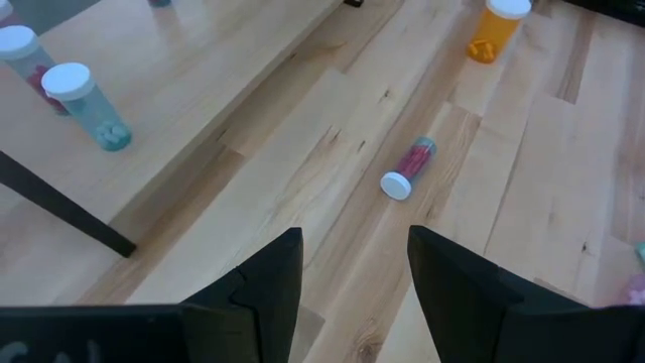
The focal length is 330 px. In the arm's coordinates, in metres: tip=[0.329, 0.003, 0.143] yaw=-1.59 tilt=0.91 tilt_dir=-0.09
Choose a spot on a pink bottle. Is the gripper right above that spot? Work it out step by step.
Pink bottle: at (408, 169)
Spot straight below the gripper: (319, 320)
Error right in the picture: about 0.075 m
Error up in the picture: about 0.122 m
Picture right, in the arm's axes = (cos(yaw), sin(yaw)) = (cos(-1.59), sin(-1.59)) = (-0.019, -1.000)
Picture up, in the arm's axes = (-sin(yaw), cos(yaw)) = (1.000, -0.019)
Move = error right * picture right + error up * picture up = 0.075 * (-0.019, -1.000) + 0.122 * (1.000, -0.019) = (0.121, -0.077) m
Target = tip + move = (0.329, 0.003) + (0.121, -0.077) = (0.450, -0.074) m
Distance to move = sqrt(0.121^2 + (-0.077)^2) = 0.143 m
Lined up (within 0.02 m)? 0.143 >= 0.02, so no
